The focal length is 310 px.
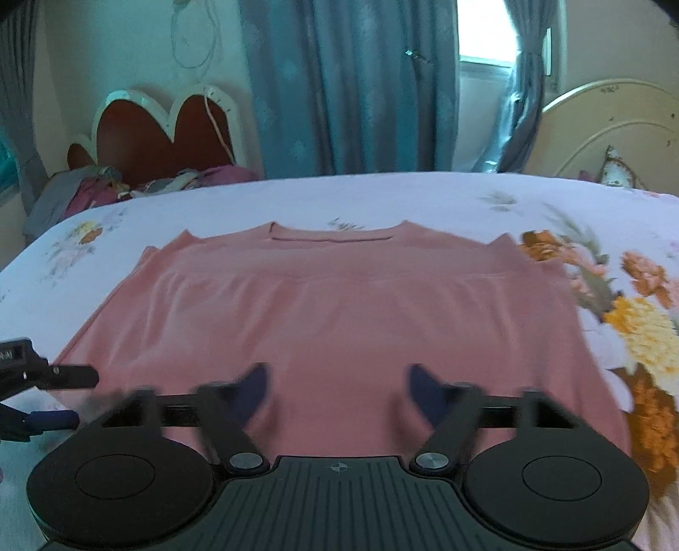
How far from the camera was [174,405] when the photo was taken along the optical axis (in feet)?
0.259

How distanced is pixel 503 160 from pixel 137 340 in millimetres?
1325

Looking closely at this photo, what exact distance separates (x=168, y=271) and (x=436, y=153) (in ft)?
3.722

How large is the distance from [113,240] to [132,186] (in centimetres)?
137.5

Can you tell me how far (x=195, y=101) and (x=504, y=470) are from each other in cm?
160.8

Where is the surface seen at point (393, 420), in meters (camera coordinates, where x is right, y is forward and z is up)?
(0.038, 0.189, -0.083)

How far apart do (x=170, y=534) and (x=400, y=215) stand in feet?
1.329

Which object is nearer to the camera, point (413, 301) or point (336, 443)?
point (336, 443)

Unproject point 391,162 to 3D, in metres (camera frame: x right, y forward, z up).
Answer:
(0.242, 1.251, 0.553)

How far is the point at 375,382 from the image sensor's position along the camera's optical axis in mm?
212

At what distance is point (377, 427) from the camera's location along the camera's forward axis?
0.187 metres

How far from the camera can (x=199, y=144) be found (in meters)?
1.307

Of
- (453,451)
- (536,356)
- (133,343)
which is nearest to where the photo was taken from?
(453,451)

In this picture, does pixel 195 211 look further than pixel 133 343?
Yes

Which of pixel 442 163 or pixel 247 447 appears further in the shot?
pixel 442 163

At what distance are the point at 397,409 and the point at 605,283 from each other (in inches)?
11.57

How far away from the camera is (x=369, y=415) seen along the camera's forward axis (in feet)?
0.635

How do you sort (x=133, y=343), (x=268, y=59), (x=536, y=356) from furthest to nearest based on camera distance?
(x=268, y=59) → (x=133, y=343) → (x=536, y=356)

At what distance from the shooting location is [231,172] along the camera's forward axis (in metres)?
1.332

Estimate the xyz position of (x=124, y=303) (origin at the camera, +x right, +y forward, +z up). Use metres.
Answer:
(-0.244, 0.306, -0.013)

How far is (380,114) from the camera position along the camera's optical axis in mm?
1112

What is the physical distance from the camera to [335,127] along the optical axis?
117.0 cm

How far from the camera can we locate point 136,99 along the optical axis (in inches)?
45.74
